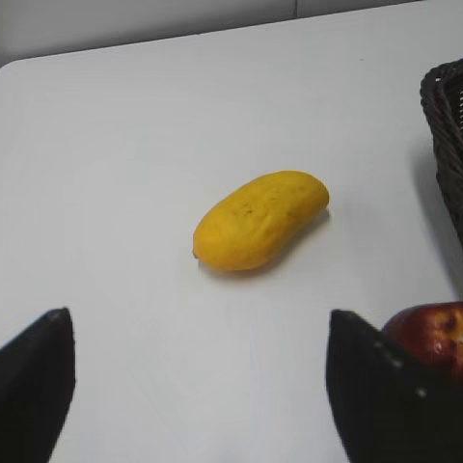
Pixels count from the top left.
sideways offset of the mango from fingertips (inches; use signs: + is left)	-1.8
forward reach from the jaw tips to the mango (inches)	9.5
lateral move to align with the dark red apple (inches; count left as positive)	-5.7
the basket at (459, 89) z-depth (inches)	14.4
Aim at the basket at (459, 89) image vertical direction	up
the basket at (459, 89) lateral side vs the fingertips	right
